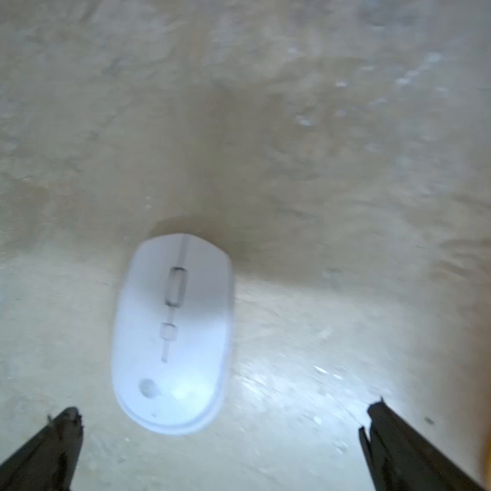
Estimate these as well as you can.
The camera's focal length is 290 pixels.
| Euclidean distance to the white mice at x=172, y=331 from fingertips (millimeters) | 54 |
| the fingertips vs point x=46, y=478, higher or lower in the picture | higher |
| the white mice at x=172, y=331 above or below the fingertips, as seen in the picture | above |
